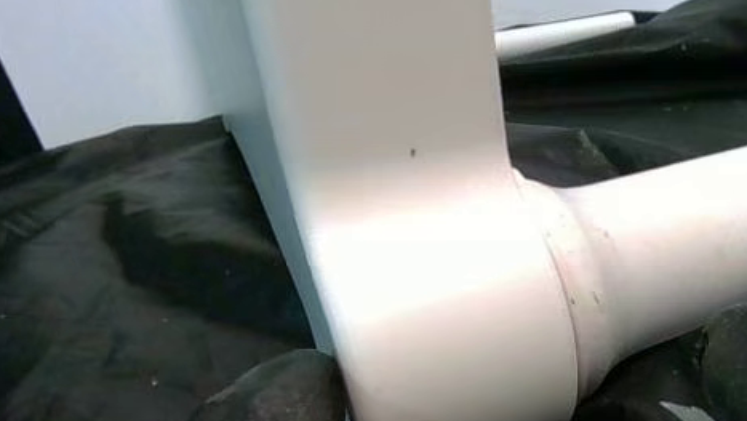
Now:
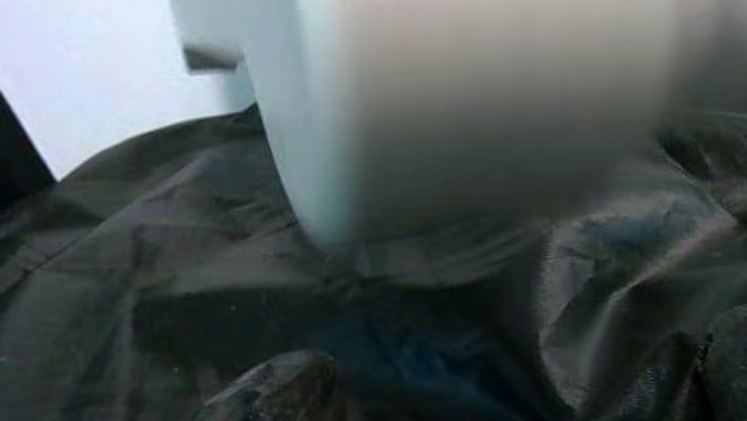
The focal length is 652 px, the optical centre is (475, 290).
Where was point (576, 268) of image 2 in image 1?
hidden
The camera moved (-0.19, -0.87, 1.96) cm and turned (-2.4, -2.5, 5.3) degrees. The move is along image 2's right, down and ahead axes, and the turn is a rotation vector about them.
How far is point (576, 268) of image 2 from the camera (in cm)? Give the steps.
Same point in image 1: hidden, so can't triangulate
Depth by eye ≈ 13.3 cm
